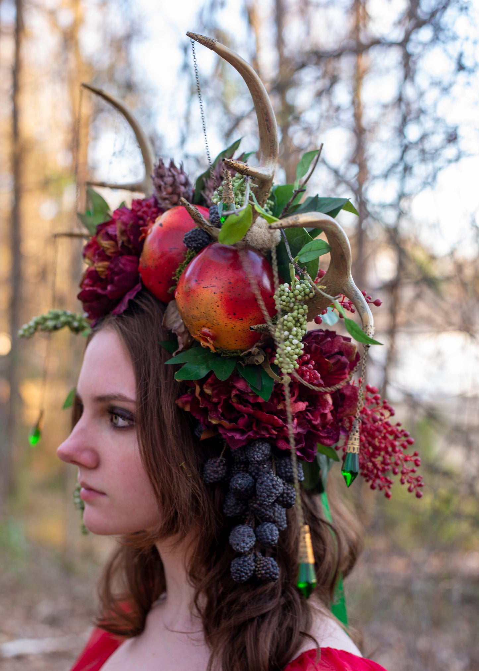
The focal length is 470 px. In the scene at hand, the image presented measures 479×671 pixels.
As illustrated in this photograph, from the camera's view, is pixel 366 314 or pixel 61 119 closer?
pixel 366 314

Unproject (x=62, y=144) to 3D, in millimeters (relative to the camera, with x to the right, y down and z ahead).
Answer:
(-1950, -2103, 5207)

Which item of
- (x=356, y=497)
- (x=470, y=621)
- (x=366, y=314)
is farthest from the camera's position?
(x=470, y=621)

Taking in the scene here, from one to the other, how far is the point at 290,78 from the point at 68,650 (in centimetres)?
422

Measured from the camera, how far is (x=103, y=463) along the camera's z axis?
1207mm

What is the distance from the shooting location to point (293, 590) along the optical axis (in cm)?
118

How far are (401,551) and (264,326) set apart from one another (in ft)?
8.06

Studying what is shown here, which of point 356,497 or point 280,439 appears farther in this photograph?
point 356,497

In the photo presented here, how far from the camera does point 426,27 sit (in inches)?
73.0

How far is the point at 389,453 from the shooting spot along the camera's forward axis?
1135 mm

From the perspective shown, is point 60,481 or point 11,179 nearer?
point 11,179

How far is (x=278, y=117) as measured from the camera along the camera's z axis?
2.41 m

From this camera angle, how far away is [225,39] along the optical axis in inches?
101

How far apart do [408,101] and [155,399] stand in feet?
5.57

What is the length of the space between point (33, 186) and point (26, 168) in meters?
0.22

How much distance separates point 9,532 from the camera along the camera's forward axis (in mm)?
5074

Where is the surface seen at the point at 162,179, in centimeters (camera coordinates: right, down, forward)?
(-20, -40, 122)

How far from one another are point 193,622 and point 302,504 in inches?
17.5

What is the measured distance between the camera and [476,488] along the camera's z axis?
2.54 meters

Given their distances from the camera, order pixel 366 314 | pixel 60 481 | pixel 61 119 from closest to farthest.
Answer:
pixel 366 314, pixel 61 119, pixel 60 481

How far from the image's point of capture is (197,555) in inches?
48.3

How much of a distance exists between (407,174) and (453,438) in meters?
1.43

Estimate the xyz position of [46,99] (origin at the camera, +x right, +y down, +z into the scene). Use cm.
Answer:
(-211, -258, 515)
